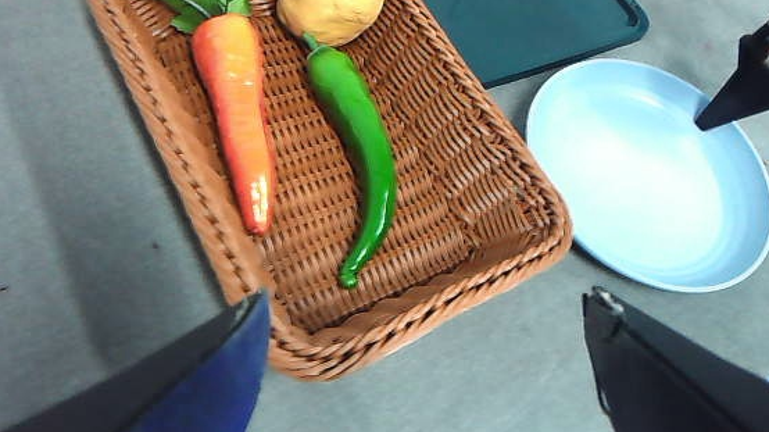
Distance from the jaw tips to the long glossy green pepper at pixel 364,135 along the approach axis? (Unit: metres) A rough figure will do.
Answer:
0.27m forward.
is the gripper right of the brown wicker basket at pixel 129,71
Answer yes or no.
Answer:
yes
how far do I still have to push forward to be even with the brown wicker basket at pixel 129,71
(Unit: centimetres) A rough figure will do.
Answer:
The brown wicker basket at pixel 129,71: 23cm.
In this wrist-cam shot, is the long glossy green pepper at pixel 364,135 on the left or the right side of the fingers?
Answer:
Left, that's it.
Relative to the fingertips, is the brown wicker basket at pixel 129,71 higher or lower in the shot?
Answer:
The brown wicker basket at pixel 129,71 is higher in the shot.
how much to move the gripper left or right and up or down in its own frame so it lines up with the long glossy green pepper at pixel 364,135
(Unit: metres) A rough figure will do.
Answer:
The gripper should go 0.04m left and 0.04m down.
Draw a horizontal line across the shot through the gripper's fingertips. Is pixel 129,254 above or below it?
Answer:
In the shot, pixel 129,254 is above the gripper's fingertips.
